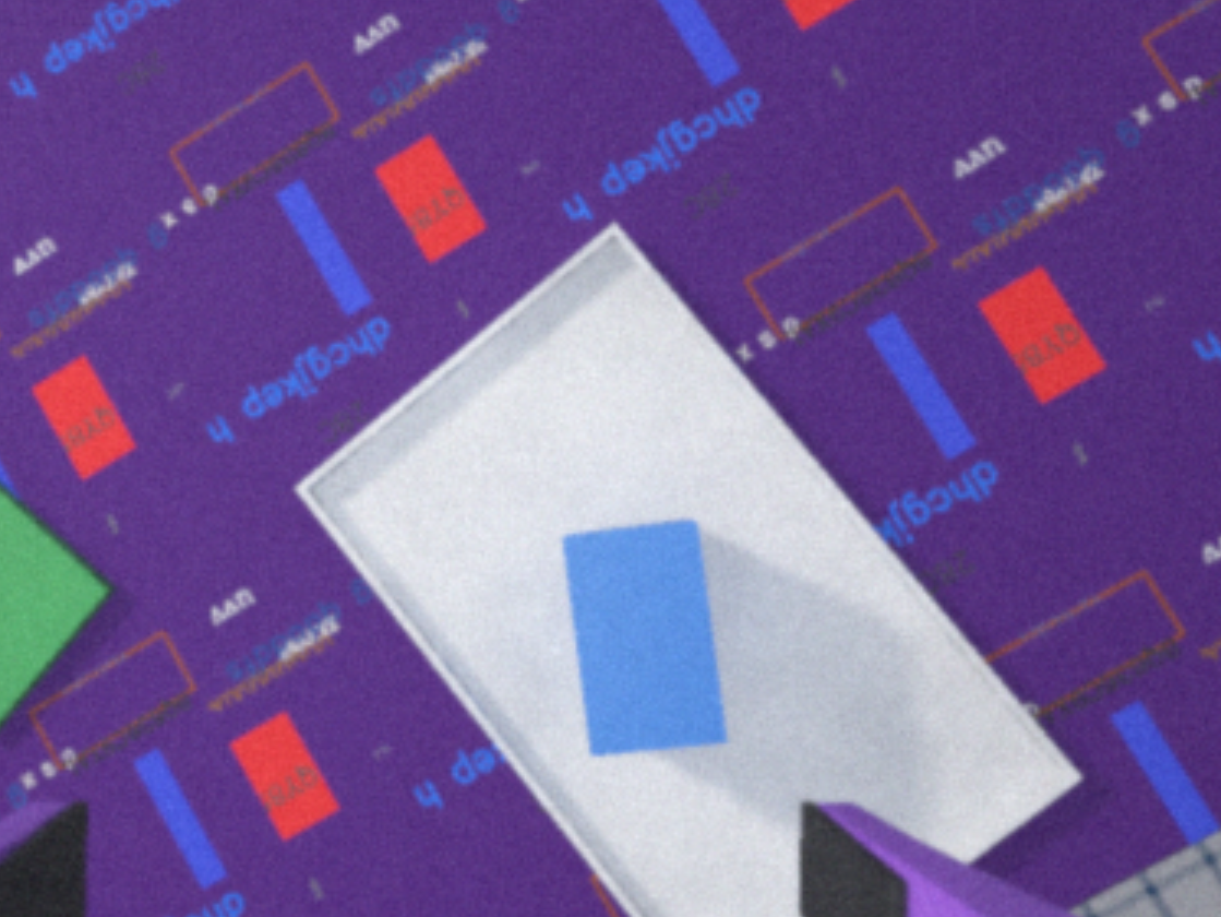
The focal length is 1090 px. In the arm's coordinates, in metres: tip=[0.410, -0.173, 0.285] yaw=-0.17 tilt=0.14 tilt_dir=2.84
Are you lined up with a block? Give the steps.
Block: at (643, 636)
Spot straight below the gripper: (548, 635)
Offset right in the picture ≈ 0.035 m
Offset up in the picture ≈ 0.008 m
Picture right, in the arm's axes = (cos(yaw), sin(yaw)) = (cos(-0.17), sin(-0.17)) = (0.986, -0.169)
Picture up, in the arm's axes = (-sin(yaw), cos(yaw)) = (0.169, 0.986)
Move = offset right × picture right + offset up × picture up = 0.035 × (0.986, -0.169) + 0.008 × (0.169, 0.986) = (0.036, 0.002) m
New position = tip + move = (0.410, -0.173) + (0.036, 0.002) = (0.446, -0.171) m
Distance to move = √(0.036² + 0.002²) = 0.036 m
Lined up (within 0.02 m)? 0.036 ≥ 0.02, so no
